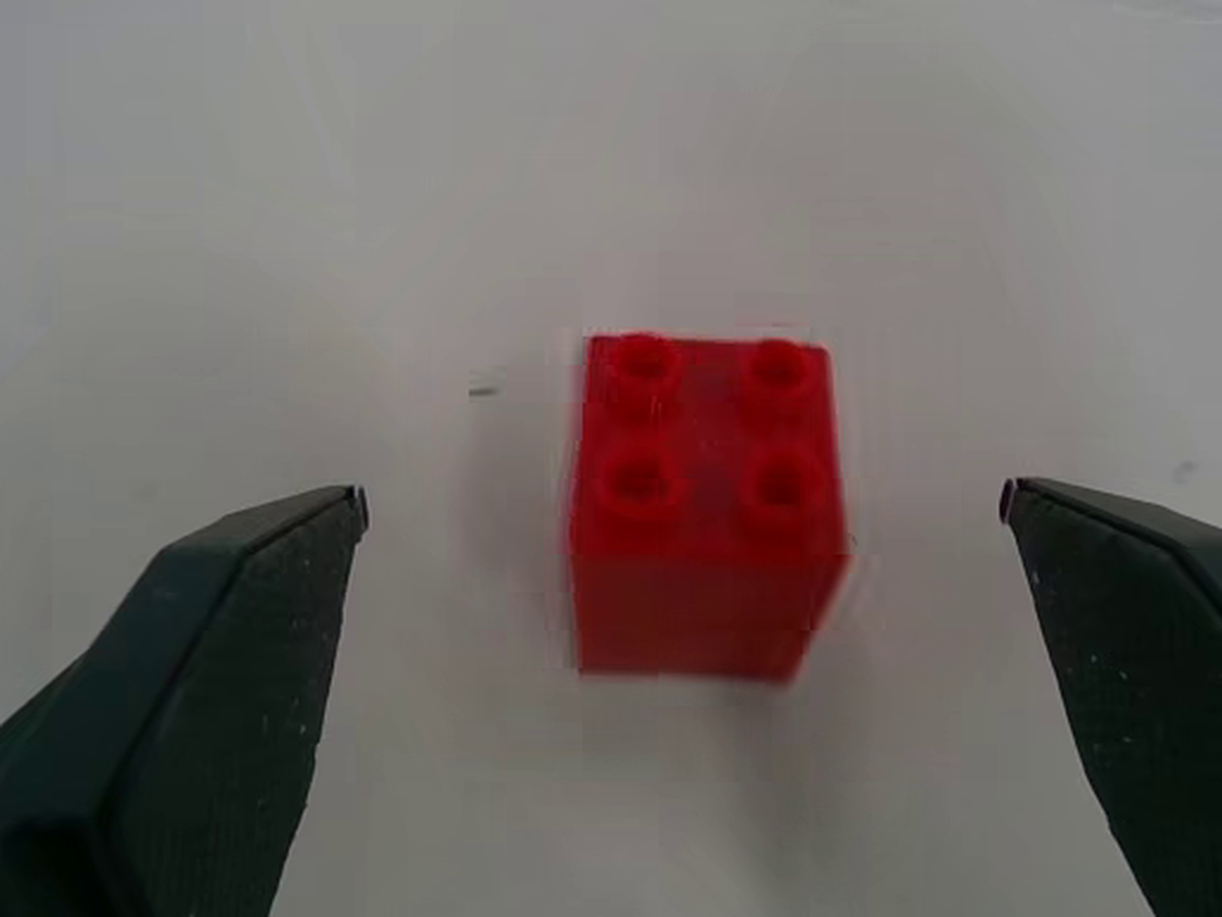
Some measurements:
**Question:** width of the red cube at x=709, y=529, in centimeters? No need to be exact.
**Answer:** around 3 cm

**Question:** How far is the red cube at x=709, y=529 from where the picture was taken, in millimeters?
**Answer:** around 100 mm

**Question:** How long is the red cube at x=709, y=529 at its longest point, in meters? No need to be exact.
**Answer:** around 0.04 m

